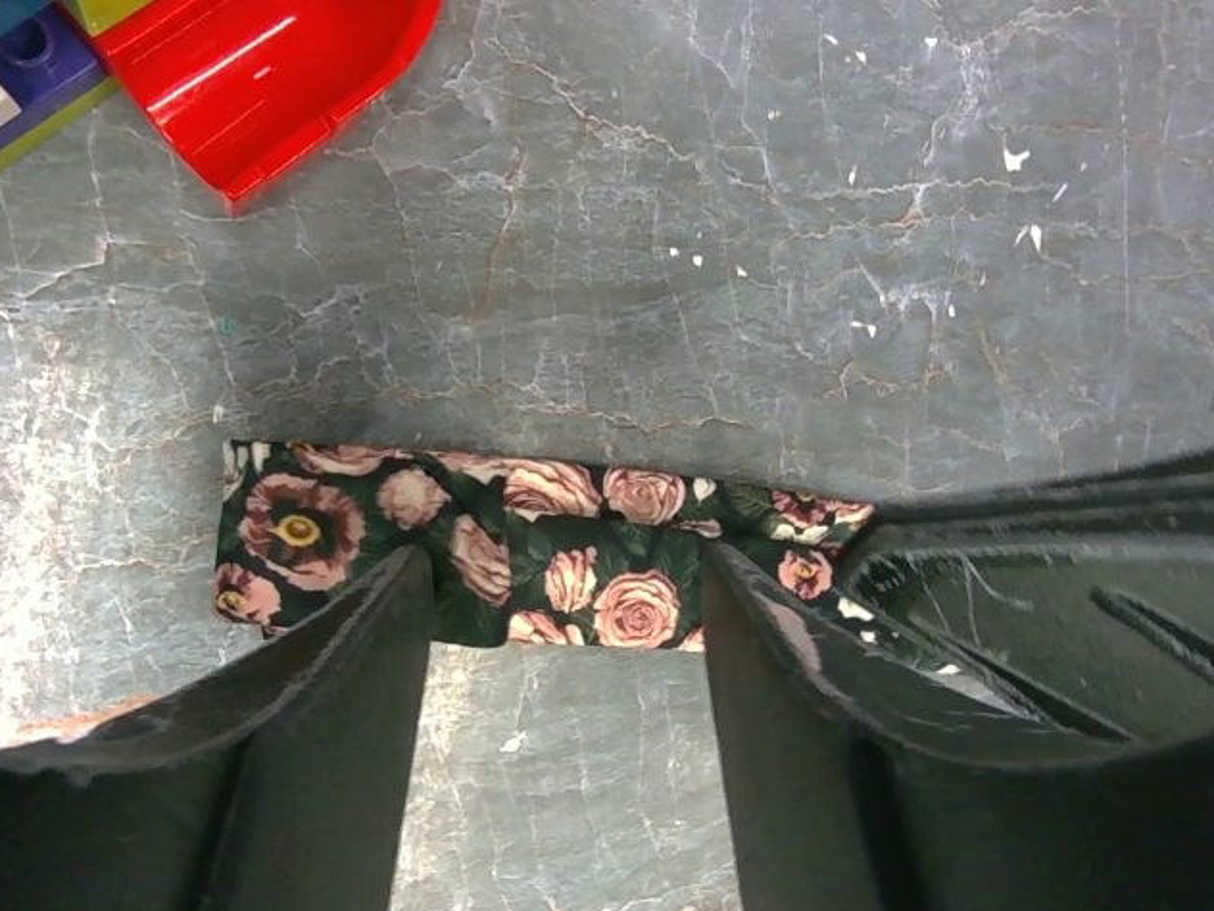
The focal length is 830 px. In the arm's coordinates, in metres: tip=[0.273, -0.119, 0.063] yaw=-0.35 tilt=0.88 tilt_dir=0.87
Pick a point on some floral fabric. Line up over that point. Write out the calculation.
Floral fabric: pixel (563, 542)
Going straight down, the gripper lands at: (491, 533)
Error right in the picture ≈ 0.017 m
Error up in the picture ≈ -0.003 m
Picture right, in the arm's axes = (cos(yaw), sin(yaw)) = (cos(-0.35), sin(-0.35)) = (0.939, -0.343)
Picture up, in the arm's axes = (-sin(yaw), cos(yaw)) = (0.343, 0.939)
Move = error right * picture right + error up * picture up = 0.017 * (0.939, -0.343) + (-0.003) * (0.343, 0.939) = (0.015, -0.009) m
Goal = tip + move = (0.273, -0.119) + (0.015, -0.009) = (0.288, -0.128) m
Distance to move = sqrt(0.015^2 + (-0.009)^2) = 0.017 m
Lined up before the move (within 0.02 m)? 0.017 < 0.02, so yes
